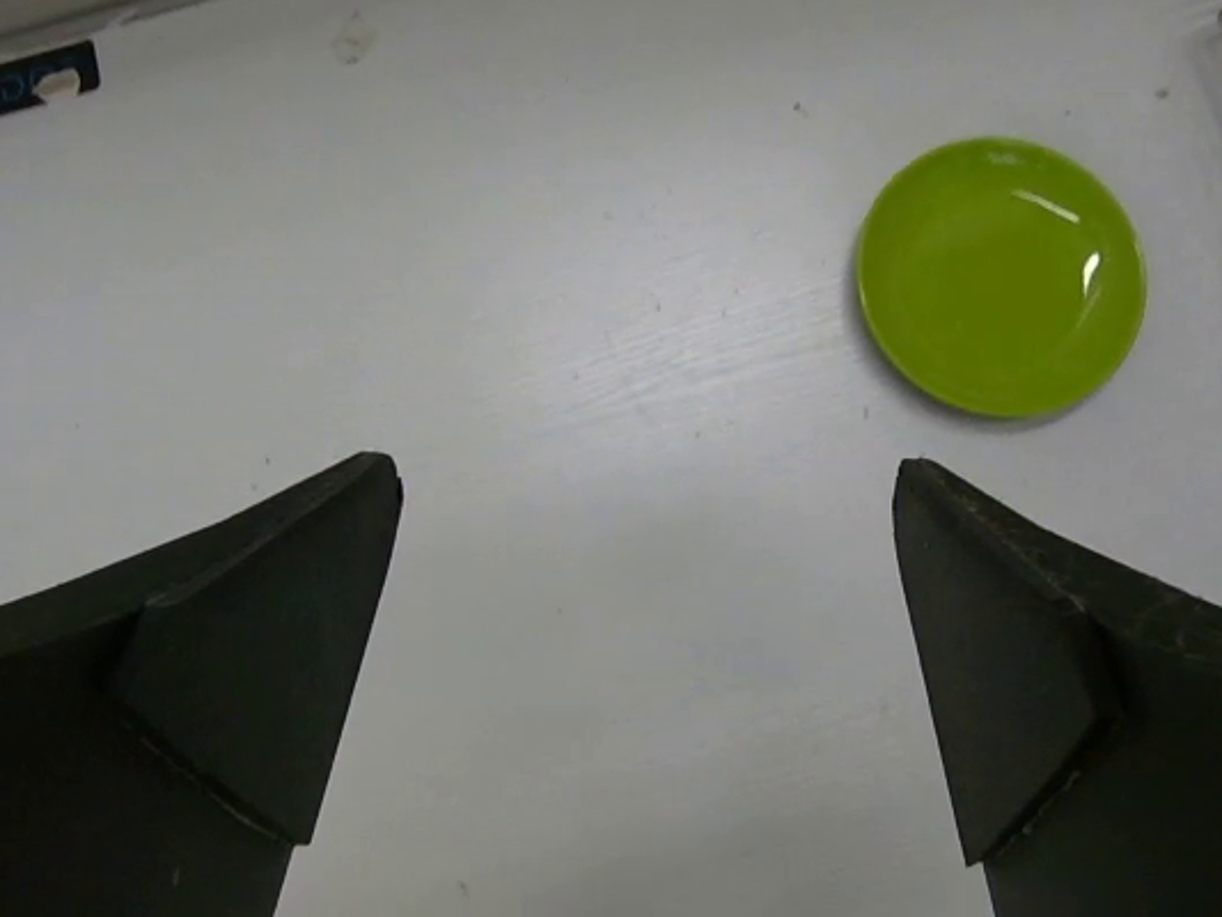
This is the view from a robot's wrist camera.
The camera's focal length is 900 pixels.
In this wrist photo, which way must the yellow-green plate at (1003, 287) be shifted sideways to sit at the horizontal centre? Left.
Would the gripper, opening to 100 mm, be too small for the yellow-green plate at (1003, 287)? Yep.
